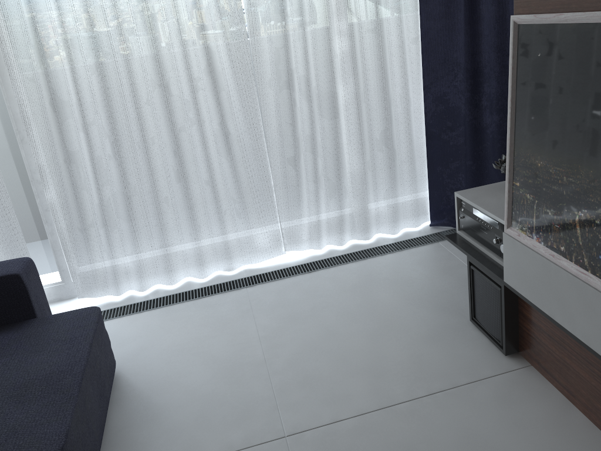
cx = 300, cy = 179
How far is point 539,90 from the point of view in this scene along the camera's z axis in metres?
1.49

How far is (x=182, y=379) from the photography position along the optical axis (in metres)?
2.05

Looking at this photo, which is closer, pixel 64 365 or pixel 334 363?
pixel 64 365

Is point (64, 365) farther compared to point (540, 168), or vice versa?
point (64, 365)

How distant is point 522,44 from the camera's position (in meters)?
1.53

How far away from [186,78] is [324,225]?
3.63 feet

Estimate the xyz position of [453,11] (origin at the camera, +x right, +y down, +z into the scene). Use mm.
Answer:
(798, -875, 2705)

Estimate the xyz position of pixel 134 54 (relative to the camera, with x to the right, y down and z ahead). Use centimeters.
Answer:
(-79, -60, 248)

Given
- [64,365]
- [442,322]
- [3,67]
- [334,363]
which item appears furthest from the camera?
[3,67]

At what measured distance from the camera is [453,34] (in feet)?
8.99

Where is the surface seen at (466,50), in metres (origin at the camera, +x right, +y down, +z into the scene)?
(0.92, -0.71, 2.86)

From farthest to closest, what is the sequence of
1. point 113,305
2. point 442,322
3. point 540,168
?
1. point 113,305
2. point 442,322
3. point 540,168

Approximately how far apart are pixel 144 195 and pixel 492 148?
1.96 metres

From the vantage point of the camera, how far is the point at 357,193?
9.57 feet

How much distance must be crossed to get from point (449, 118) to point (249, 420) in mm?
1888

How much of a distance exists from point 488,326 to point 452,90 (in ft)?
4.41

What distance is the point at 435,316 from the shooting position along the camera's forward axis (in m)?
2.21

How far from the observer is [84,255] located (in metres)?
2.65

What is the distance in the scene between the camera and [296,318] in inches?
92.2

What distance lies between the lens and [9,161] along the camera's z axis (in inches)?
103

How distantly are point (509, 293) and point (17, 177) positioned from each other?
2.36 meters

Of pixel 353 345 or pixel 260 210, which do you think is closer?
pixel 353 345

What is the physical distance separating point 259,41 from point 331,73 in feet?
1.30
